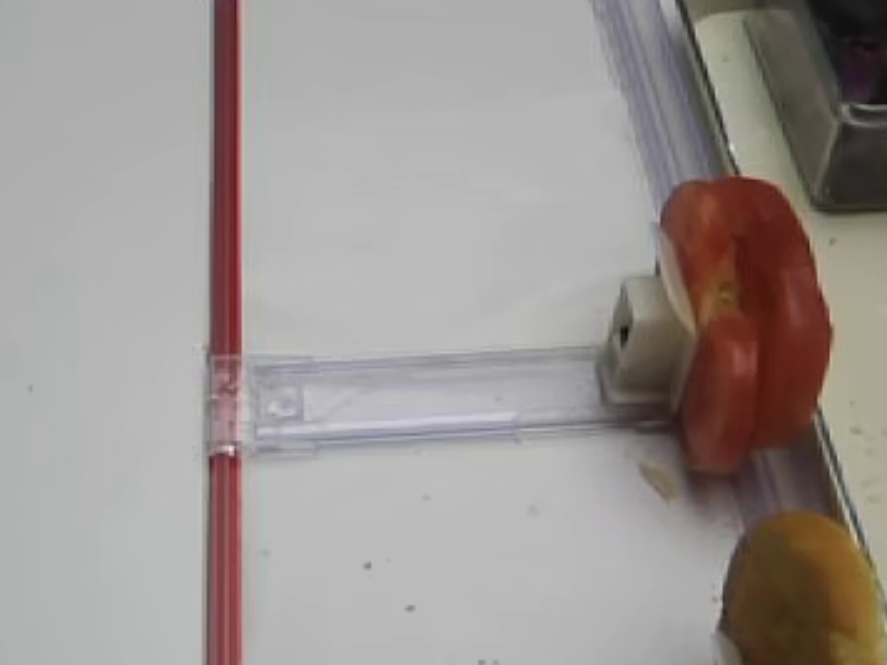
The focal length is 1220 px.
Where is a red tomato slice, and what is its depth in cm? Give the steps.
Pixel: (718, 392)
Edge pixels: (718, 315), (718, 471)
Size in pixels = 471 - 315 = 156 px
Physical size ≈ 4.6 cm
Depth = focal length * physical size / size in pixels = 1220 * 4.6 / 156 = 36.0 cm
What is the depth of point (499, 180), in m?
0.467
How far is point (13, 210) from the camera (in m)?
0.465
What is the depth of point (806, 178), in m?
0.454
